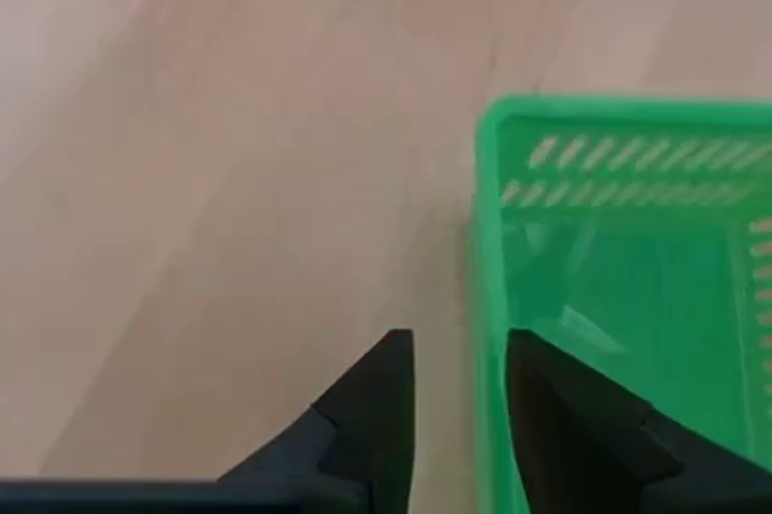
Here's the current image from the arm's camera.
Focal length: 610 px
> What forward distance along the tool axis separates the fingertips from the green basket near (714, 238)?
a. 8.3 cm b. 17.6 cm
a. 8.3 cm
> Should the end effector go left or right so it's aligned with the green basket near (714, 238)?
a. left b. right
b. right
